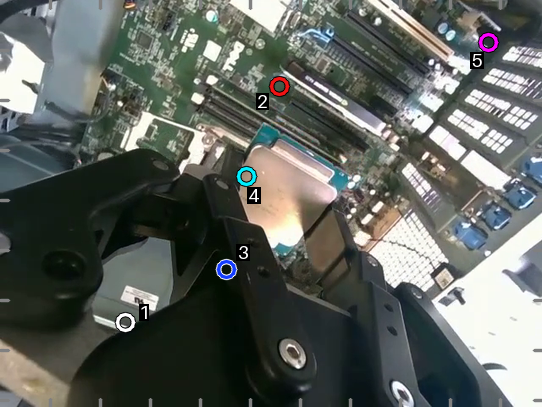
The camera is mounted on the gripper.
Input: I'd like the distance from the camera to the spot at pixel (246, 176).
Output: ~13.8cm
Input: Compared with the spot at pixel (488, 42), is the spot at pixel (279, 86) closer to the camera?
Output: no
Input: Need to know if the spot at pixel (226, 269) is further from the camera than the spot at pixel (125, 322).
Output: no
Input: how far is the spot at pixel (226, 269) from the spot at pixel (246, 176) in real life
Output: ~6.4cm
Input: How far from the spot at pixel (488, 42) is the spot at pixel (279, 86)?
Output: ~16.2cm
